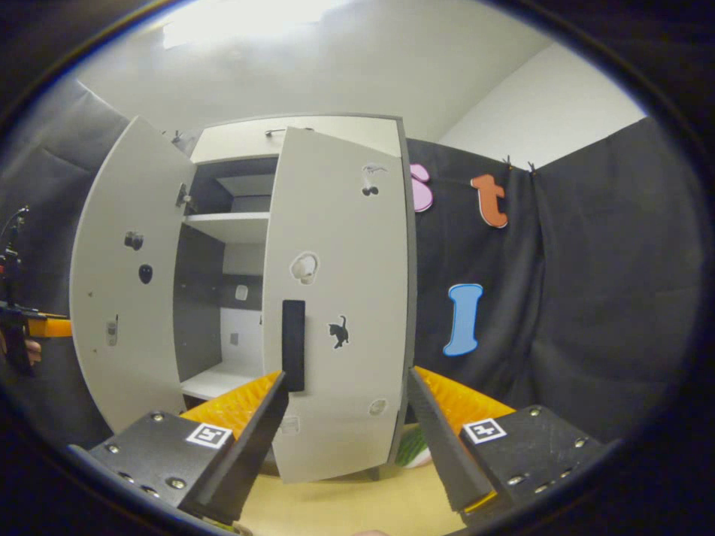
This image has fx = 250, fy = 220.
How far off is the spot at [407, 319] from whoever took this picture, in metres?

Approximately 0.432 m

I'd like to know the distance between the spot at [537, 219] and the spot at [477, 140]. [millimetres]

Approximately 1097 mm

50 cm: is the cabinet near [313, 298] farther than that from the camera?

No

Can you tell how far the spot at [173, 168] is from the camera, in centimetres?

Approximately 33.7 cm

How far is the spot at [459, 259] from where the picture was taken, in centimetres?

Approximately 85.6 cm

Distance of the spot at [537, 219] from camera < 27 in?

No

